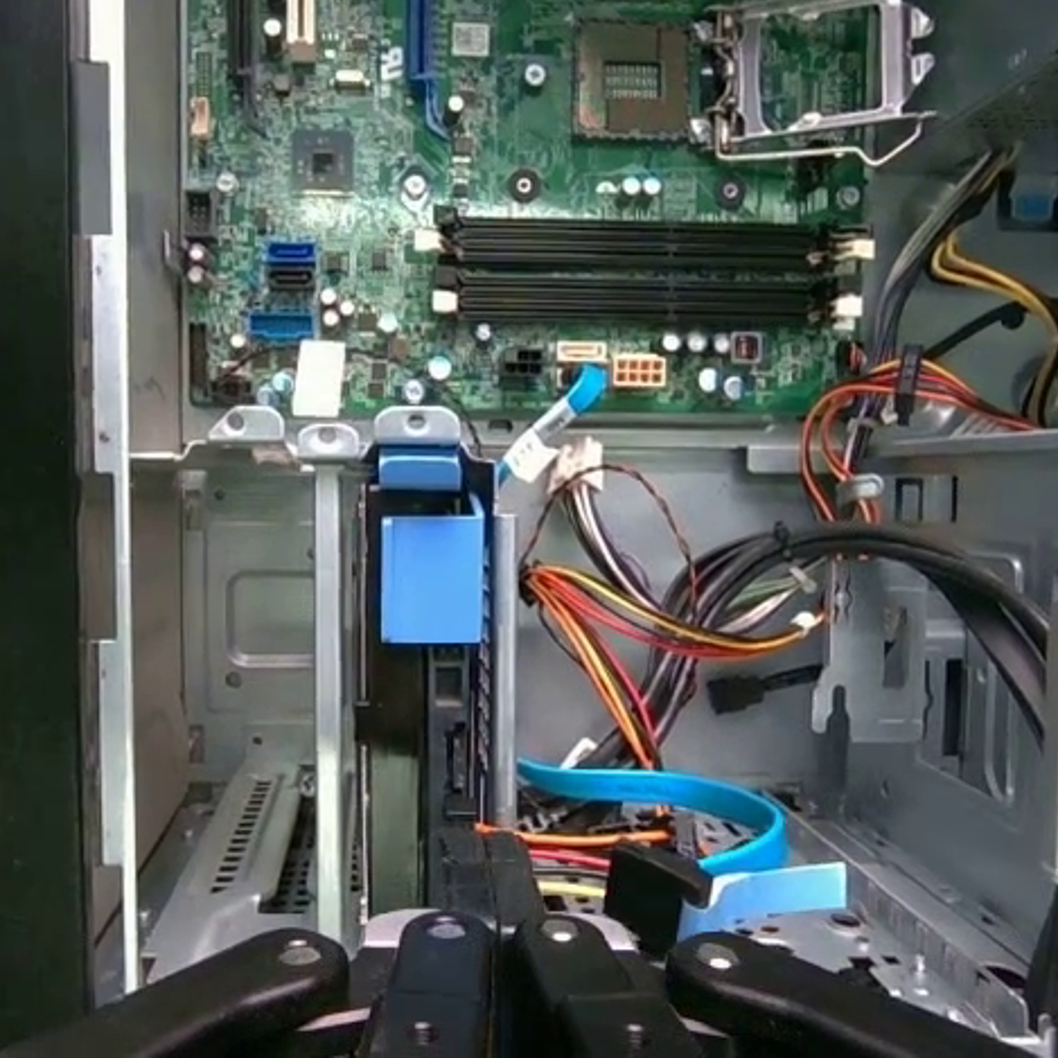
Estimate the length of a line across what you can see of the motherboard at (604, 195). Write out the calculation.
Actual size ~ 24.2 cm
Edge pixels: (186, 195), (862, 195)
Size in pixels = 862 - 186 = 676 px
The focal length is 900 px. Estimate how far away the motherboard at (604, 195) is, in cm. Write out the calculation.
Distance from the camera = focal length * actual size / size in pixels = 900 * 24.2 / 676 = 32.2 cm
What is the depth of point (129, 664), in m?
0.172
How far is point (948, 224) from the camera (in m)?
0.308
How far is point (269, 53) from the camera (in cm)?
31.0
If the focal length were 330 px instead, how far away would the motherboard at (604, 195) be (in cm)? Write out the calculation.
Distance from the camera = focal length * actual size / size in pixels = 330 * 24.2 / 676 = 11.8 cm
